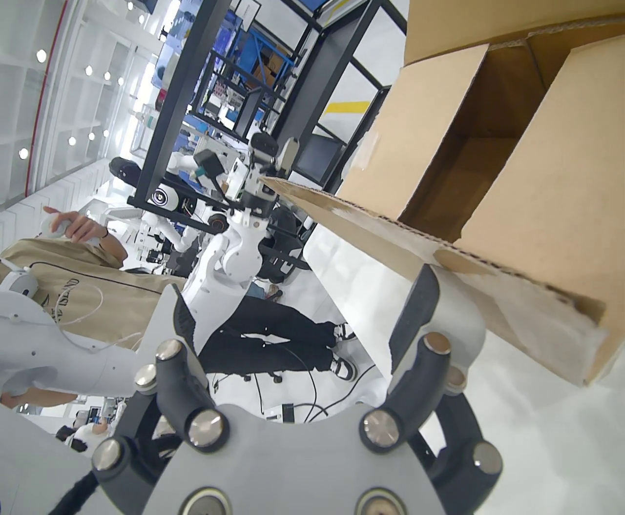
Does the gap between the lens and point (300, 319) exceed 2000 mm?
no

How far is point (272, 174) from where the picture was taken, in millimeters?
397 mm

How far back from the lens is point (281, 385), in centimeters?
157.2 cm

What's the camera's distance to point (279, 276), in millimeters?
1885 mm

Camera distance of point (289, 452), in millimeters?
58 mm

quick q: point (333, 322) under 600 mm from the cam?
no

